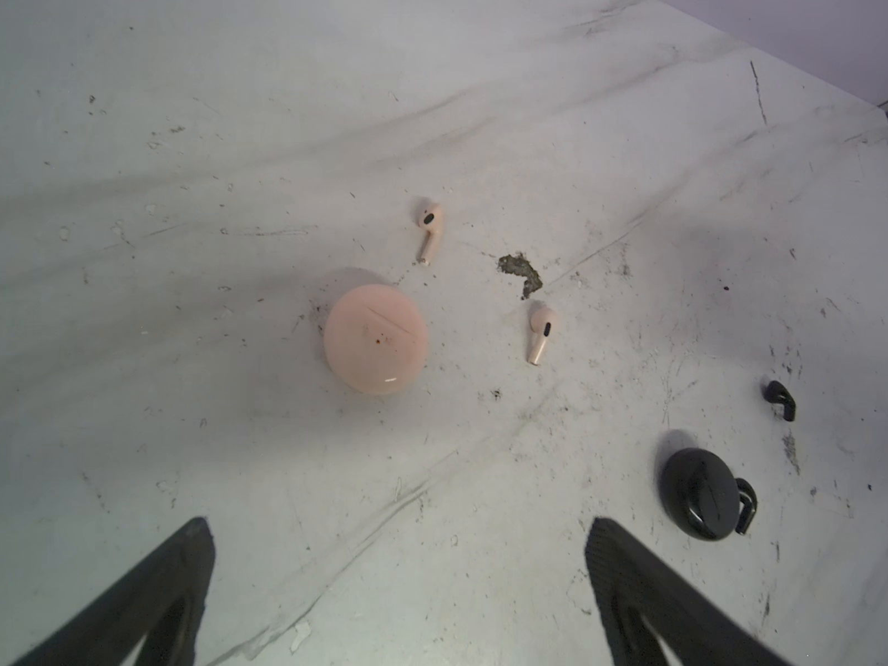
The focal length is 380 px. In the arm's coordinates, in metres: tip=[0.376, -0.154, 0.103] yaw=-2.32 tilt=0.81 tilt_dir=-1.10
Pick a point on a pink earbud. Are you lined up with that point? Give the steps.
Pink earbud: at (431, 220)
Going straight down, the gripper lands at: (344, 498)
Offset right in the picture: about 0.039 m
Offset up in the picture: about 0.131 m
Picture right, in the arm's axes = (cos(yaw), sin(yaw)) = (cos(-2.32), sin(-2.32)) = (-0.681, -0.732)
Picture up, in the arm's axes = (-sin(yaw), cos(yaw)) = (0.732, -0.681)
Move = offset right * picture right + offset up * picture up = 0.039 * (-0.681, -0.732) + 0.131 * (0.732, -0.681) = (0.069, -0.118) m
New position = tip + move = (0.376, -0.154) + (0.069, -0.118) = (0.445, -0.272) m
Distance to move = sqrt(0.069^2 + (-0.118)^2) = 0.137 m
Lined up (within 0.02 m)? 0.137 >= 0.02, so no
